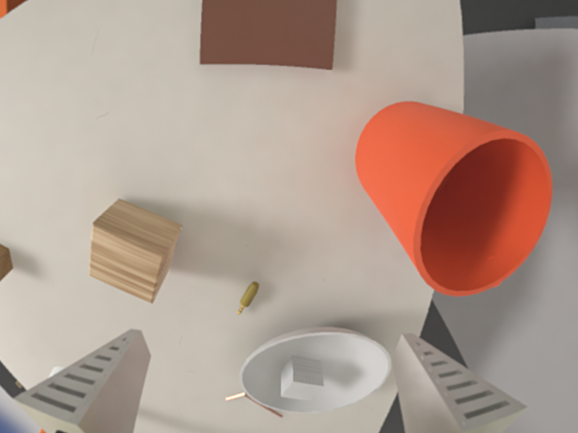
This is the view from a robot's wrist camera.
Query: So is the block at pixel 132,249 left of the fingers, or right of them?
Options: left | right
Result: left
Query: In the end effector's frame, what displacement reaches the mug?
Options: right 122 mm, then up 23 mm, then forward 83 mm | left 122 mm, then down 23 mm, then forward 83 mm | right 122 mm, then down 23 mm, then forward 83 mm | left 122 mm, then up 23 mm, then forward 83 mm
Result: right 122 mm, then up 23 mm, then forward 83 mm
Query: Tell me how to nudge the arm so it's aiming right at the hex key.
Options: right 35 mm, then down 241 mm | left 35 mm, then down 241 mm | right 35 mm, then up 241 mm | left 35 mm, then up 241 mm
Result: left 35 mm, then down 241 mm
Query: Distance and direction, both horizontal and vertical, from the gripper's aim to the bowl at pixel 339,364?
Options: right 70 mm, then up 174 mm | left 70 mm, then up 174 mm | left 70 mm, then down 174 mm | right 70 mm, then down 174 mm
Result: right 70 mm, then down 174 mm
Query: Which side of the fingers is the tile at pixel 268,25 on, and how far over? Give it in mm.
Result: left 3 mm
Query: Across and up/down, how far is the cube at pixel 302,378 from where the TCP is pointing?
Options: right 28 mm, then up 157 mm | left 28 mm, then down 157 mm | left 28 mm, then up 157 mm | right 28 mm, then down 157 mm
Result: right 28 mm, then down 157 mm
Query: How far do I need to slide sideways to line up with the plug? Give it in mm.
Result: left 19 mm
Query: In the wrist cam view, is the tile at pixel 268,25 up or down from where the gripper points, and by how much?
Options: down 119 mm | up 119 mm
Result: up 119 mm
